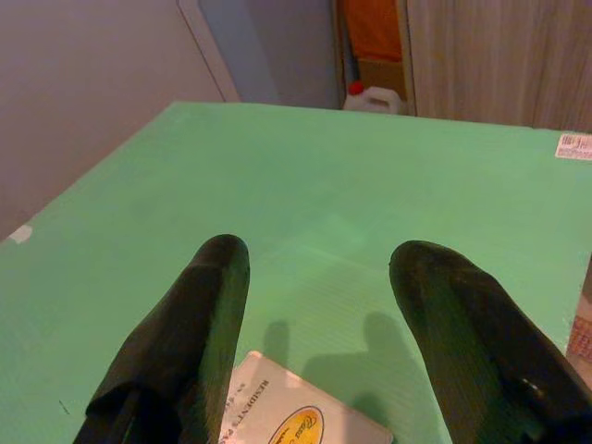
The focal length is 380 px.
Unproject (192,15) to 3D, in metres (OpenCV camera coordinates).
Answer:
(-0.207, -0.399, 0.723)

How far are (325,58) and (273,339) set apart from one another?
2.835 feet

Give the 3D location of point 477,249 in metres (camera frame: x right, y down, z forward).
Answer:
(0.095, 0.015, 0.199)

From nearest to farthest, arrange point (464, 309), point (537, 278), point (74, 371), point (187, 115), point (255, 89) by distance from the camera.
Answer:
1. point (464, 309)
2. point (537, 278)
3. point (74, 371)
4. point (187, 115)
5. point (255, 89)

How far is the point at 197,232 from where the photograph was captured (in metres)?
0.28

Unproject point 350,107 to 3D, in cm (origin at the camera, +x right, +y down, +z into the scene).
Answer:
(12.1, -27.3, 90.3)

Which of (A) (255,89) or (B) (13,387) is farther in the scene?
(A) (255,89)

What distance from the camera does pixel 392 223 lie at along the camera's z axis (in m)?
0.23

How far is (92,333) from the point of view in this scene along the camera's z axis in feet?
0.81

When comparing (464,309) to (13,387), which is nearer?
(464,309)

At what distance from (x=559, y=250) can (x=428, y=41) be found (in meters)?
0.57

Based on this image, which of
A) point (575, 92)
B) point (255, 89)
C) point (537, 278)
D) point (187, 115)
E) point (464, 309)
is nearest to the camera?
point (464, 309)

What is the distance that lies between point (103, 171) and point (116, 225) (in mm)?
120

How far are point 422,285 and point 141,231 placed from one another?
0.27 metres

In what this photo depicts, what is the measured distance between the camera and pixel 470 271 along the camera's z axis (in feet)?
0.25

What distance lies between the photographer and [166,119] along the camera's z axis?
0.46 metres

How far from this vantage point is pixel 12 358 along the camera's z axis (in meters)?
0.25

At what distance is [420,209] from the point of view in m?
0.23

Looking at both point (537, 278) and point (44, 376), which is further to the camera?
point (44, 376)

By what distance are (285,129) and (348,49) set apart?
0.68 meters

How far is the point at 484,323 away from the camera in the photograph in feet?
0.21

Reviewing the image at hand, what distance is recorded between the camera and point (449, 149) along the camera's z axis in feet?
0.84

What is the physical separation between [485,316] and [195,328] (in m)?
0.05
